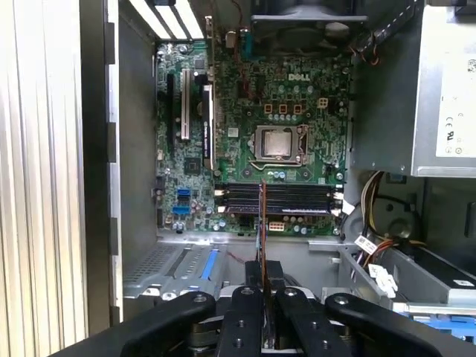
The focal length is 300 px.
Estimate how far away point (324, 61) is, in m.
0.362
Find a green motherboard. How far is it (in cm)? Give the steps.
Position in the image: (281, 108)
Edge pixels: (156, 133), (346, 142)
Span in the image = √((346 - 156)² + (142 - 133)²) = 190 px
Actual span ≈ 24.4 cm
Depth = focal length · actual span / span in the image = 300 · 24.4 / 190 = 38.5 cm
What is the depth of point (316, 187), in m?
0.375
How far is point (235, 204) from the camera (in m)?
0.379
